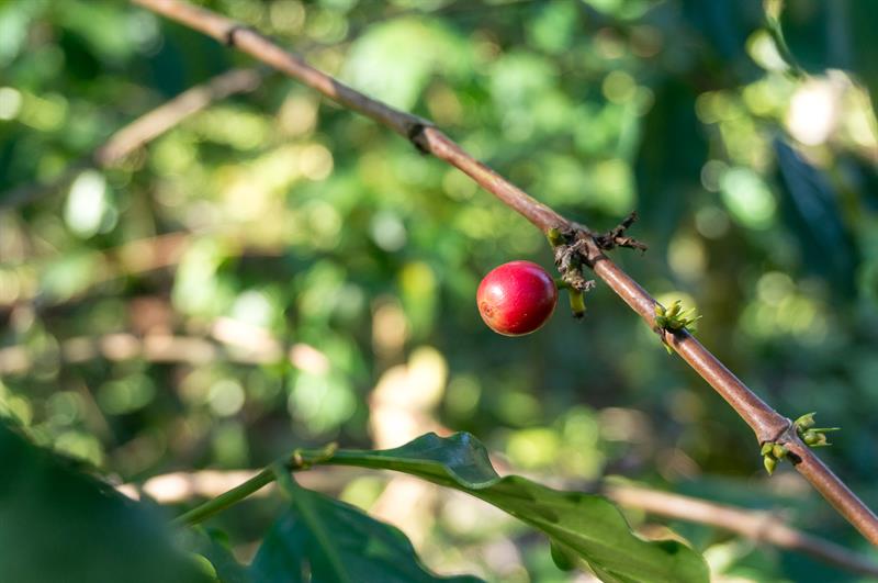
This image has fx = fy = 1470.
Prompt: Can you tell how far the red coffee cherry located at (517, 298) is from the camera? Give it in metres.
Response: 0.254 metres

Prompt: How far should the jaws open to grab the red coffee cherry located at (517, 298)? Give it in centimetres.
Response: 1.3 centimetres

